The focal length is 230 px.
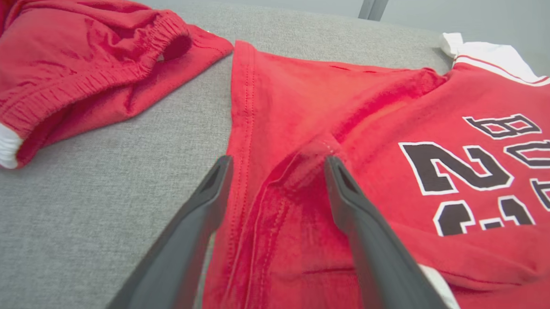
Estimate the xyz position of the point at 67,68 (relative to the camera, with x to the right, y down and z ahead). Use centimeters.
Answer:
(-13.2, -5.5, 13.7)

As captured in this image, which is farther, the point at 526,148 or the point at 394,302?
the point at 526,148

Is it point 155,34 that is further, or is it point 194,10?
point 194,10

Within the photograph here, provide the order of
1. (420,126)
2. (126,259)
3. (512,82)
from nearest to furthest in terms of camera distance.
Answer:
(126,259), (420,126), (512,82)

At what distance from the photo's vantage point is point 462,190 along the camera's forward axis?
6.23 inches

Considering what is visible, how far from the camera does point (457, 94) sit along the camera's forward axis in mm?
209

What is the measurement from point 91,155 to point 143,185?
0.043 m

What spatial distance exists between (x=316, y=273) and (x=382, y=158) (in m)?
0.094

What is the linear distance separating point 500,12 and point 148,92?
1.011 meters

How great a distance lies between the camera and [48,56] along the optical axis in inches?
5.15

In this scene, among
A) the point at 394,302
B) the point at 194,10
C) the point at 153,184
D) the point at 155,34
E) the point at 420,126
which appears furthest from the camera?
the point at 194,10

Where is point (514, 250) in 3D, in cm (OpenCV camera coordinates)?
(14.9, 6.0, 13.5)

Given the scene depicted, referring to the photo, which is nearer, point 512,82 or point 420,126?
point 420,126

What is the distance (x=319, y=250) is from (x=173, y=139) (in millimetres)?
117

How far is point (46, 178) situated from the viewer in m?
0.129

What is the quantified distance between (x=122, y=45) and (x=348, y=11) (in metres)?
0.676

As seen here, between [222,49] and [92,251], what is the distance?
18.9cm

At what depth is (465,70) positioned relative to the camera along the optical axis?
0.773 ft

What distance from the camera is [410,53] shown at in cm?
28.1

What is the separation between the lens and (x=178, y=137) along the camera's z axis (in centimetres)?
15.7

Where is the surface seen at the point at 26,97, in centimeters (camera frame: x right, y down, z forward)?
(-13.5, -3.1, 11.5)

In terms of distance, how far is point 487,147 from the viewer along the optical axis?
7.30 inches

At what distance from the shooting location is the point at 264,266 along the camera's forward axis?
0.112 metres
